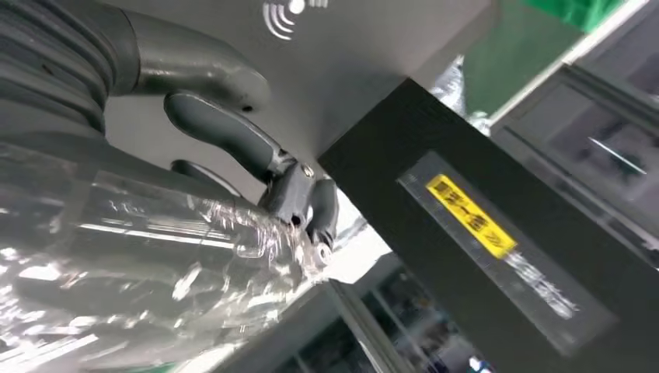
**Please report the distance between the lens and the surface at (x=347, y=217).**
about 49.7cm

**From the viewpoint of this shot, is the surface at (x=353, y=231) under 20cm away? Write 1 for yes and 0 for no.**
0

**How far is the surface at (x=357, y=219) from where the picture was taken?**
about 50.6cm

